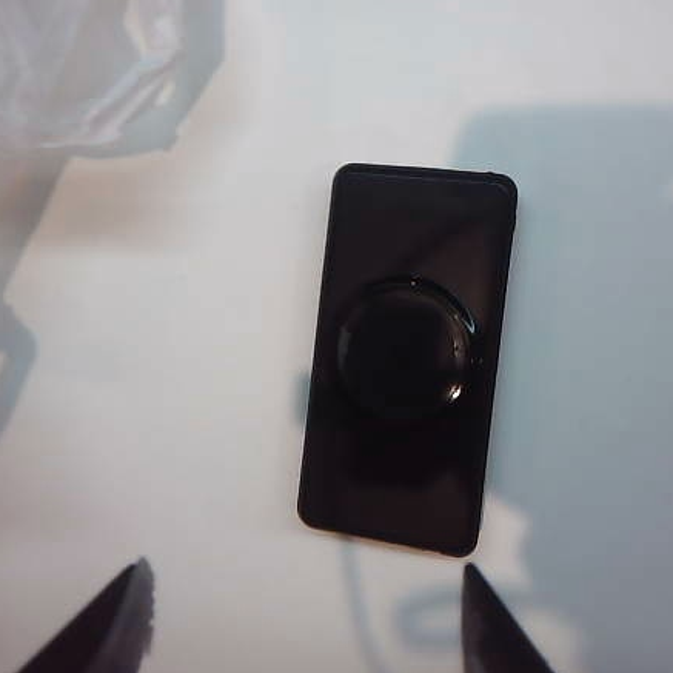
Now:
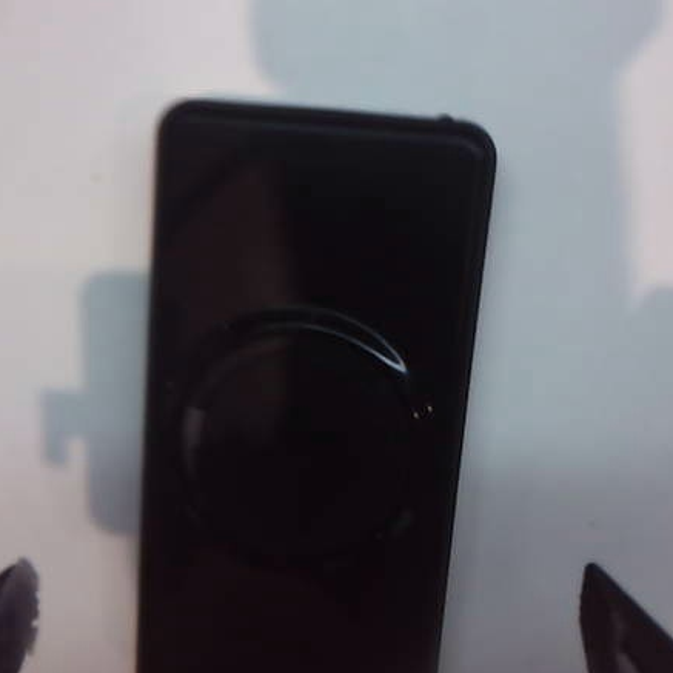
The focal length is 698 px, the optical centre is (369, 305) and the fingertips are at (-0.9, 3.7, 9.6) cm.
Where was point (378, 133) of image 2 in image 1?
[452, 179]
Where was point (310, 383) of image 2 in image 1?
[407, 317]
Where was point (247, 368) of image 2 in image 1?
[374, 308]
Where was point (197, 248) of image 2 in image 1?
[351, 242]
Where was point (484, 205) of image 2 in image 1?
[509, 218]
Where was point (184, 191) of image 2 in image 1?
[345, 213]
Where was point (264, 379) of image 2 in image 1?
[383, 315]
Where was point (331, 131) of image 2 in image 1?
[426, 179]
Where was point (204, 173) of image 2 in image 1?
[356, 201]
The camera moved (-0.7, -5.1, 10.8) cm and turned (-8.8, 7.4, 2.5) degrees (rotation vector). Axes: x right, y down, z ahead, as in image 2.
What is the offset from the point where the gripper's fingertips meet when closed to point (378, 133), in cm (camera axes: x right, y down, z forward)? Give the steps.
Same point in image 1: (452, 179)
Lens distortion: small
Without the rotation = (452, 179) rotated by (8.8, -7.4, -2.5) degrees = (355, 64)
Parallax in y = 64 − 133 = -69 px
Pixels from centre = 64 − 305 = -241 px
Depth = (focal length × move down − pixels from centre × move ahead) ÷ parallax = (698 × (-5.1) − (-241) × 10.8) ÷ (-69) = (-3559.8 − (-2602.8)) ÷ (-69) = -957 ÷ (-69) = 13.9 cm
Right of the camera = (x − centre x) × depth ÷ focal length = (378 − 369) × 13.9 ÷ 698 = 0.2 cm
Down from the camera = (y − centre y) × depth ÷ focal length = (133 − 305) × 13.9 ÷ 698 = -3.4 cm
Offset = (right, down, depth) − fingertips = (0.2, -3.4, 13.9) − (-0.9, 3.7, 9.6) = (1.1, -7.1, 4.3) cm
Between the fingers? no
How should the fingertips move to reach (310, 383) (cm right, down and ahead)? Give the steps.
Same point in image 1: (407, 317)
Lens distortion: small
Without the rotation = (407, 317) rotated by (8.8, -7.4, -2.5) degrees = (315, 209)
Parallax in y = 209 − 383 = -174 px
Pixels from centre = 209 − 305 = -96 px
Depth = (focal length × move down − pixels from centre × move ahead) ÷ parallax = (698 × (-5.1) − (-96) × 10.8) ÷ (-174) = (-3559.8 − (-1036.8)) ÷ (-174) = -2523 ÷ (-174) = 14.5 cm
Right of the camera = (x − centre x) × depth ÷ focal length = (310 − 369) × 14.5 ÷ 698 = -1.2 cm
Down from the camera = (y − centre y) × depth ÷ focal length = (383 − 305) × 14.5 ÷ 698 = 1.6 cm
Offset = (right, down, depth) − fingertips = (-1.2, 1.6, 14.5) − (-0.9, 3.7, 9.6) = (-0.3, -2.1, 4.9) cm
Between the fingers? no
